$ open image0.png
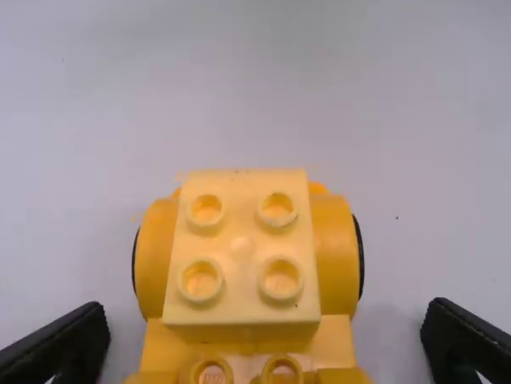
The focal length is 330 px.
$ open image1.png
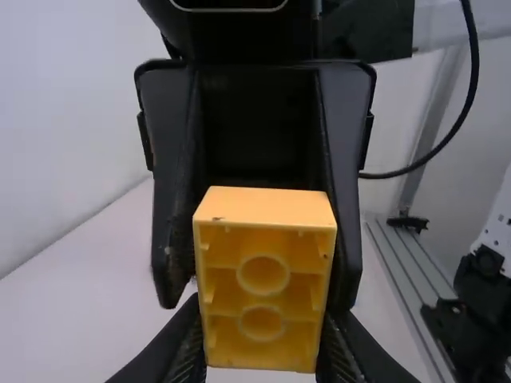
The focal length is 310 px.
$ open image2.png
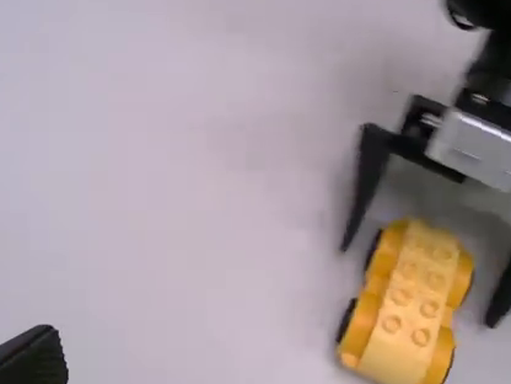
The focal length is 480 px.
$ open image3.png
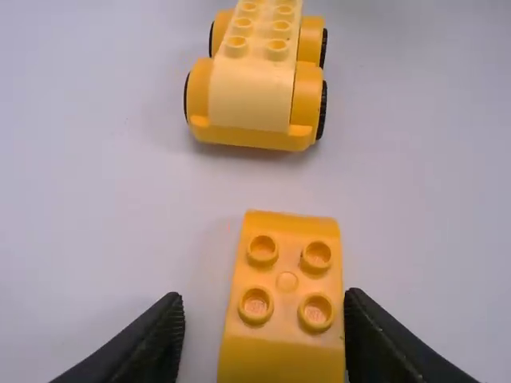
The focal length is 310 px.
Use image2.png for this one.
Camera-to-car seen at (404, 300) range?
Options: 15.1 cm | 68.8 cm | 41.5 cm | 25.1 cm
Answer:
25.1 cm
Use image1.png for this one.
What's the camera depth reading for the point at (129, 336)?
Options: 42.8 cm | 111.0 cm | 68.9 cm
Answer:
42.8 cm
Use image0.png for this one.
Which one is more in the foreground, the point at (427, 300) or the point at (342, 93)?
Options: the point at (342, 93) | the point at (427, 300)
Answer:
the point at (427, 300)
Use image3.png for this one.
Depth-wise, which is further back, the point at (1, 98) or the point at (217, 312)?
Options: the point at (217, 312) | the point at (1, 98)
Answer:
the point at (1, 98)
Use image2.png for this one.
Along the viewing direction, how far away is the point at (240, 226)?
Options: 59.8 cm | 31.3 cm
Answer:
31.3 cm
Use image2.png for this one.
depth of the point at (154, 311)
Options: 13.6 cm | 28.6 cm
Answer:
28.6 cm
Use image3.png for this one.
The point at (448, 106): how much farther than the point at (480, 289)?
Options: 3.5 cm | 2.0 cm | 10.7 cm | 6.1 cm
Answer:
6.1 cm
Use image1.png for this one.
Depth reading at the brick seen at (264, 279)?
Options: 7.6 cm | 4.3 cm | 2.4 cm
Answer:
7.6 cm
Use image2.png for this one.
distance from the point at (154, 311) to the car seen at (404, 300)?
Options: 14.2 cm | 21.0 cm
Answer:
14.2 cm
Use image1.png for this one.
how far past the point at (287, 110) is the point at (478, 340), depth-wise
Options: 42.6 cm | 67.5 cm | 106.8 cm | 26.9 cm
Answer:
26.9 cm
